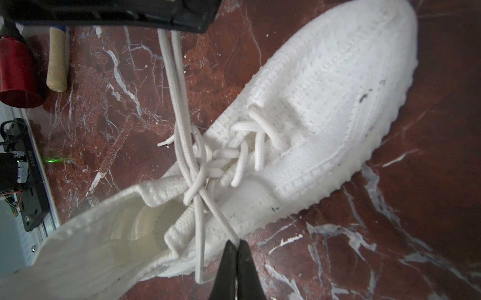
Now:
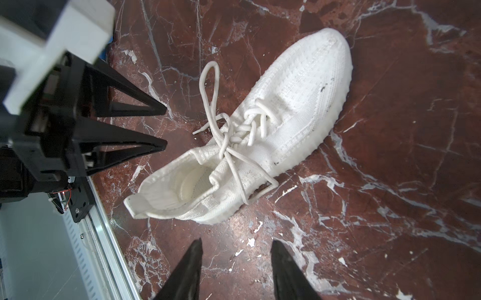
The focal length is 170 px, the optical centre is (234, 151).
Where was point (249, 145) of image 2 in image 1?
[234, 184]
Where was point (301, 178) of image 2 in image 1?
[309, 225]
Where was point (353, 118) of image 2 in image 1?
[400, 146]
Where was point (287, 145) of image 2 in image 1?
[295, 183]
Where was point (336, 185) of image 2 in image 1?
[363, 246]
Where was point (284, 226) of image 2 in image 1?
[279, 290]
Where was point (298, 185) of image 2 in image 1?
[304, 234]
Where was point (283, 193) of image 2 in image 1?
[282, 242]
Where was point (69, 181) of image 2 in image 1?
[19, 182]
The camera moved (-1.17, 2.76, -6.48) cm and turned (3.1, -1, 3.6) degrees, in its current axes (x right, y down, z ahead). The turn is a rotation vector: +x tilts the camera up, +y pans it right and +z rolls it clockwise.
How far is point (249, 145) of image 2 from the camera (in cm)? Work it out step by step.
Match in image 1: (234, 184)
Lens distortion: small
With the camera's turn undone = (234, 184) rotated by (-3.1, 1, -3.6) degrees = (239, 193)
Parallax in y = 193 - 145 = 48 px
Pixels from centre = 193 - 151 = 42 px
Depth = (focal length * move down - pixels from centre * move ahead) / parallax = (170 * 2.76 - 42 * (-6.48)) / 48 = (469.2 - (-272.16)) / 48 = 741.36 / 48 = 15.4 cm
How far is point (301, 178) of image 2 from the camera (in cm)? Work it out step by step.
Match in image 1: (309, 225)
Lens distortion: small
With the camera's turn undone = (309, 225) rotated by (-3.1, 1, -3.6) degrees = (319, 232)
Parallax in y = 232 - 178 = 54 px
Pixels from centre = 232 - 151 = 81 px
Depth = (focal length * move down - pixels from centre * move ahead) / parallax = (170 * 2.76 - 81 * (-6.48)) / 54 = (469.2 - (-524.88)) / 54 = 994.08 / 54 = 18.4 cm
